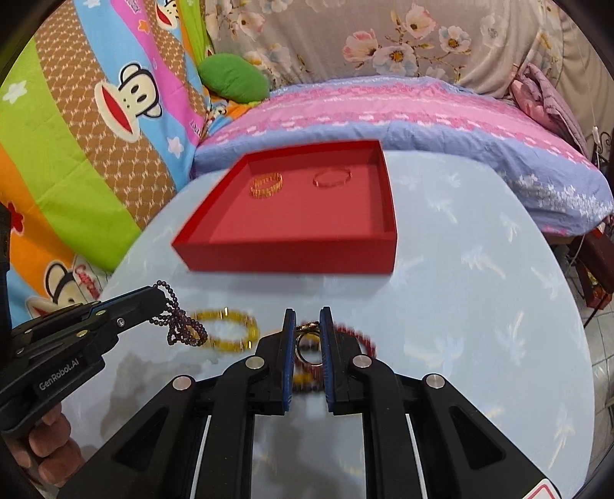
which farther the surface at (x=385, y=197) or the surface at (x=298, y=396)	surface at (x=385, y=197)
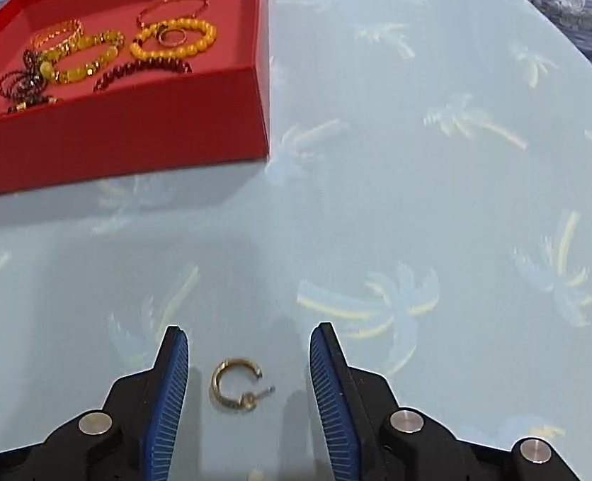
which farther the surface at (x=146, y=193) or the surface at (x=256, y=285)	surface at (x=146, y=193)
